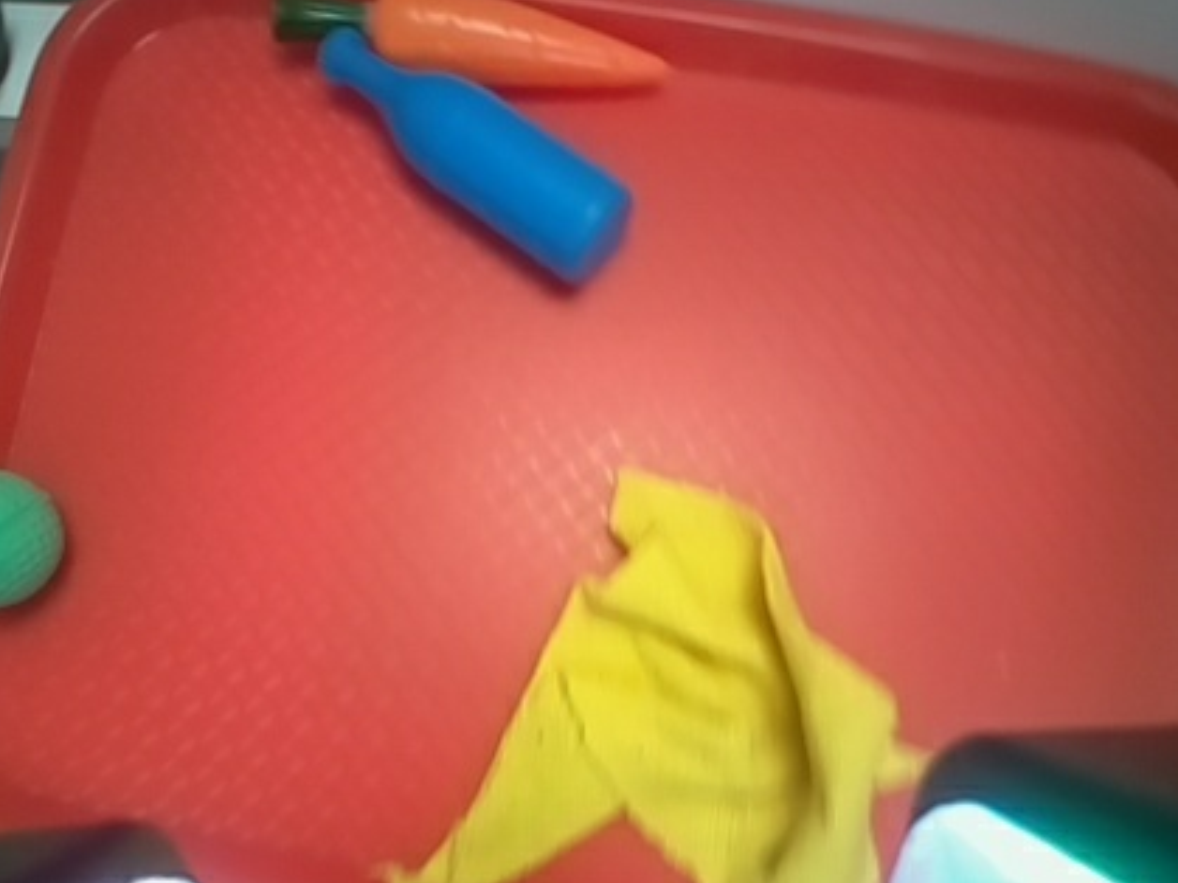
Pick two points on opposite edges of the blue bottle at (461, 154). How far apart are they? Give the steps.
Actual span ≈ 3.0 cm
Endpoints: (439, 187), (499, 103)
Apparent span = √((499 - 439)² + (187 - 103)²) = 103 px
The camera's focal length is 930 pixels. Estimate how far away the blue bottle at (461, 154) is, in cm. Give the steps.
Depth = focal length × actual span / apparent span = 930 × 3.0 / 103 = 27.1 cm
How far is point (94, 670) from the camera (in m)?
0.28
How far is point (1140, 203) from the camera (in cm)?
29.1
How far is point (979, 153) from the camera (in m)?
0.29
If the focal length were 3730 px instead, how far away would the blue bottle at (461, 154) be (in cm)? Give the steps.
Depth = focal length × actual span / apparent span = 3730 × 3.0 / 103 = 108.6 cm
